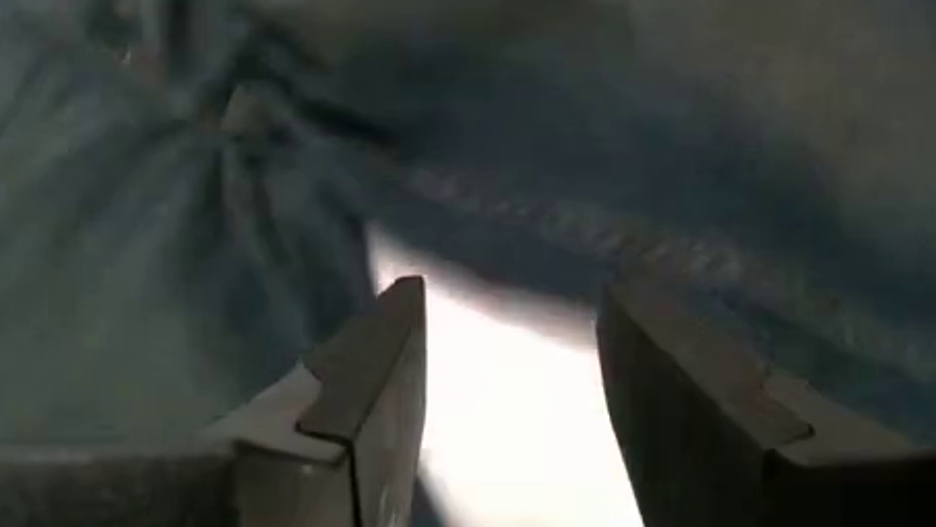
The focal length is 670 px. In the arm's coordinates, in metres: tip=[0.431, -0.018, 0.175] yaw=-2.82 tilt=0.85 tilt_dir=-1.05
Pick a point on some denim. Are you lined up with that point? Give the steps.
Denim: at (744, 91)
Where the gripper would land if it went straight down: (571, 433)
Error right in the image ~ 0.081 m
Error up in the image ~ 0.126 m
Image right, in the arm's axes = (cos(yaw), sin(yaw)) = (cos(-2.82), sin(-2.82)) = (-0.949, -0.316)
Image up, in the arm's axes = (-sin(yaw), cos(yaw)) = (0.316, -0.949)
Move = error right * image right + error up * image up = 0.081 * (-0.949, -0.316) + 0.126 * (0.316, -0.949) = (-0.037, -0.145) m
Target = tip + move = (0.431, -0.018) + (-0.037, -0.145) = (0.394, -0.163) m
Distance to move = sqrt((-0.037)**2 + (-0.145)**2) = 0.150 m
Lined up (within 0.02 m)? 0.150 >= 0.02, so no
